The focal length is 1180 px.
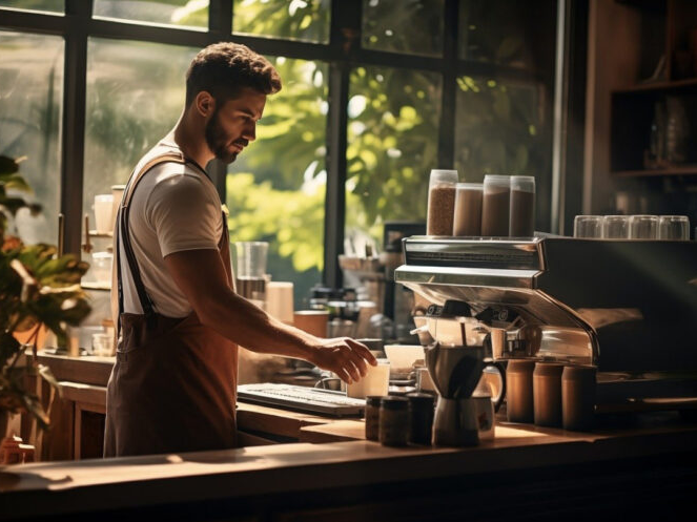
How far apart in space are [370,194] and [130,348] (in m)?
3.47

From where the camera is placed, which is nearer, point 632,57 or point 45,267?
point 45,267

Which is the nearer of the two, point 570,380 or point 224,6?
point 570,380

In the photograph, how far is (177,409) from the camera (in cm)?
267

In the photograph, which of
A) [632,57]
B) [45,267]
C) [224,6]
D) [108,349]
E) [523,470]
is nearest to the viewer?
[45,267]

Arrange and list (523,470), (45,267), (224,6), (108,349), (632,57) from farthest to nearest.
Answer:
1. (632,57)
2. (224,6)
3. (108,349)
4. (523,470)
5. (45,267)

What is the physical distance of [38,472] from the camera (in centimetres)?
194

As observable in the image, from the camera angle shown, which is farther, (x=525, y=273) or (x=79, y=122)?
(x=79, y=122)

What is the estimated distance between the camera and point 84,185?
512cm

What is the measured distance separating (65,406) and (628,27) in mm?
3791

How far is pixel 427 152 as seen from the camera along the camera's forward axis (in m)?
6.20

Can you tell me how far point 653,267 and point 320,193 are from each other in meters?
3.29

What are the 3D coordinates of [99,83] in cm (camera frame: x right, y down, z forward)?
(-109, -78, 515)

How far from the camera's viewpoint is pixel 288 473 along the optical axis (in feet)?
6.79

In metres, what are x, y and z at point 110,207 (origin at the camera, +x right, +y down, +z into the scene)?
(-0.91, -0.20, 4.49)

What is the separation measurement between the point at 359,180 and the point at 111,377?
11.0 feet

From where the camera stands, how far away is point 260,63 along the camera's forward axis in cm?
283

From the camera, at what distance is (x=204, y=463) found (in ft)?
6.82

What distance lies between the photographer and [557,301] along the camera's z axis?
270cm

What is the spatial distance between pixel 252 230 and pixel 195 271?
458cm

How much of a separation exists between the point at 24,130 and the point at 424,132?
2.11 meters

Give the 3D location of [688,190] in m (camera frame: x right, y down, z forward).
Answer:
(1.74, -0.36, 6.03)

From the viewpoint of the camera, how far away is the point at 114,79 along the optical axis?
5.20 m
